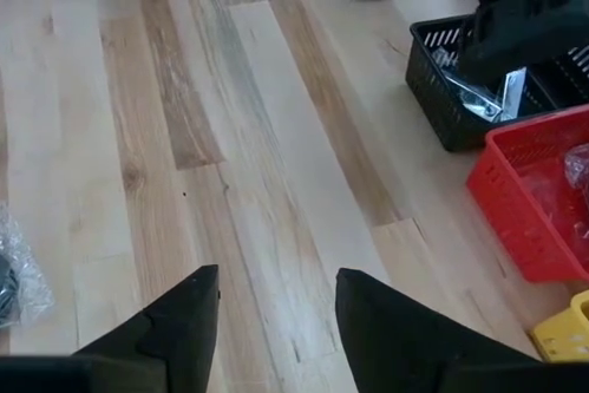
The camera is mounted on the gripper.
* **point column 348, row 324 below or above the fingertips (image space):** below
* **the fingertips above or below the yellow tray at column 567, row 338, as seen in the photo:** above
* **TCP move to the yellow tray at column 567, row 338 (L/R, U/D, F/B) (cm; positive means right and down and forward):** [+18.8, +9.7, +9.6]
